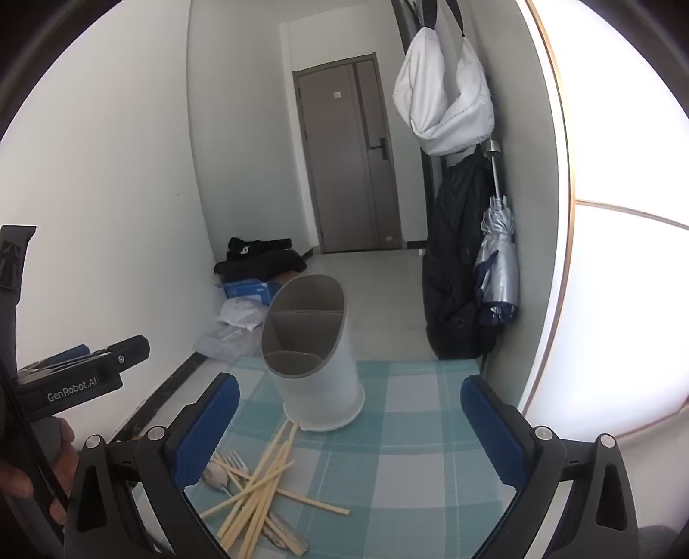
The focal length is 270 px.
depth at the spot at <566, 315>:
282 millimetres.
camera depth of the spot at <315, 269>:
2329 millimetres.
estimated depth of the spot at <150, 189>:
863 millimetres.
